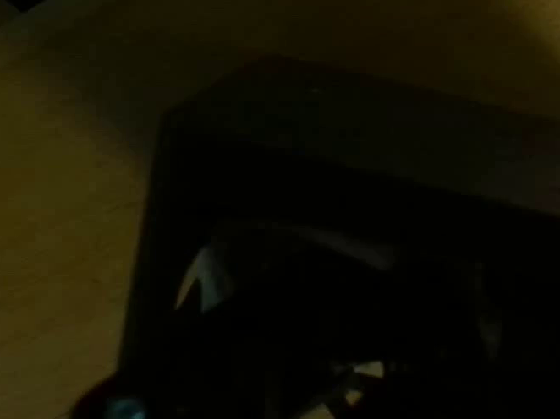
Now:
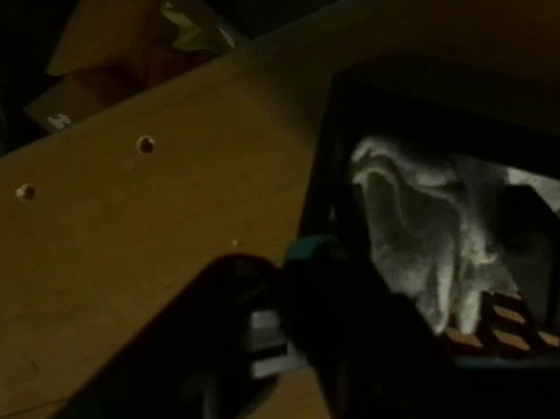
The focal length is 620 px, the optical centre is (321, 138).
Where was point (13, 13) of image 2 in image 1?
out of view
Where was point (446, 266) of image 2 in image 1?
hidden
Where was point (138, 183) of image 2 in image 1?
out of view
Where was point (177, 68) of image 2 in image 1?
hidden
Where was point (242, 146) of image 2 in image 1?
out of view
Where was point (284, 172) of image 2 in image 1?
[38, 210]
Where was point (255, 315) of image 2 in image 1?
on the gripper
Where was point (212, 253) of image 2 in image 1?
out of view
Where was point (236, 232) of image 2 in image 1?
out of view
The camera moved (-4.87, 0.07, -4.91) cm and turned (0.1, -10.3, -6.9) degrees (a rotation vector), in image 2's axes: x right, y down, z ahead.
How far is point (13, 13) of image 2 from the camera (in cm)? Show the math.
In image 1: out of view, so can't triangulate
Estimated depth ≈ 135.6 cm
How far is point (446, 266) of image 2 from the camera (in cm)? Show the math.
In image 1: hidden, so can't triangulate
Estimated depth ≈ 19.0 cm
